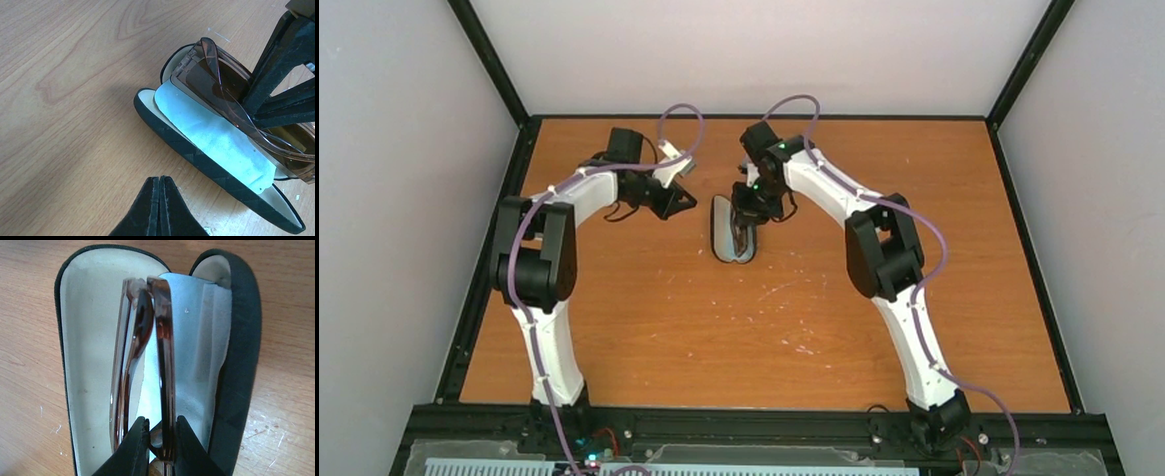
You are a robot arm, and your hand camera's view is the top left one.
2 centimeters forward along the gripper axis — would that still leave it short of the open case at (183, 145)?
yes
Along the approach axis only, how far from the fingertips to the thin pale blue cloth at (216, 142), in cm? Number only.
7.9
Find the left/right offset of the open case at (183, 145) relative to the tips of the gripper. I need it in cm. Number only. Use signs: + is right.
+1.7
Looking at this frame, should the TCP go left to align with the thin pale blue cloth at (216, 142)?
no
